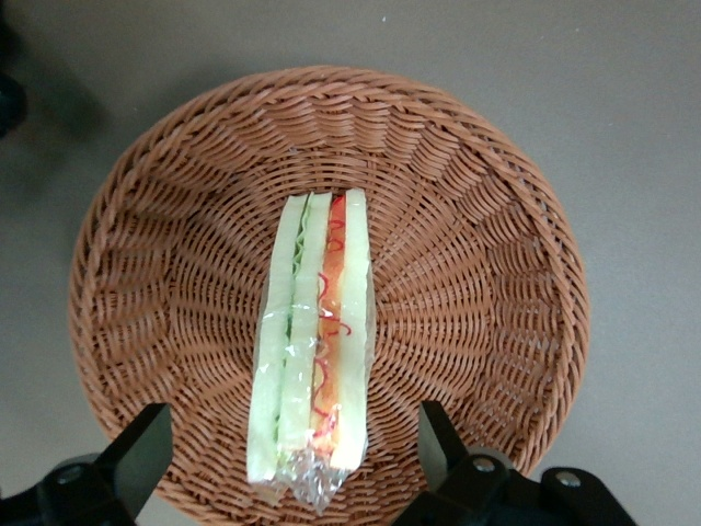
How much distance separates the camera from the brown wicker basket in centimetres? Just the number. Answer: 27.6
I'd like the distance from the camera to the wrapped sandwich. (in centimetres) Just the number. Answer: 17.1
